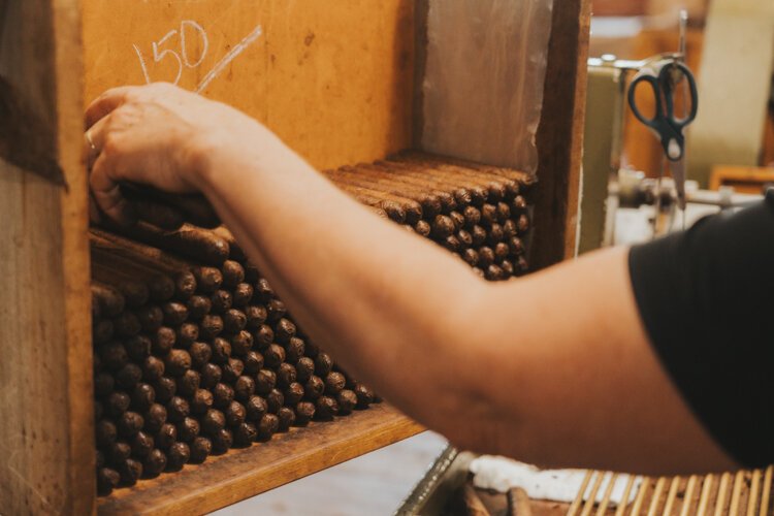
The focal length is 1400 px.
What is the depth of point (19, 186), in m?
0.98
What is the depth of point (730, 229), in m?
0.83
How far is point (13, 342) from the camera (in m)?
1.01
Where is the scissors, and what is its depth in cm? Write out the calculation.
Pixel: (666, 113)
Endpoints: (659, 61), (683, 210)
Apparent span = sqrt((683 - 659)^2 + (210 - 61)^2) = 151 px
Physical span ≈ 17.0 cm
Distance = focal length * physical span / apparent span = 1400 * 17.0 / 151 = 157.6 cm
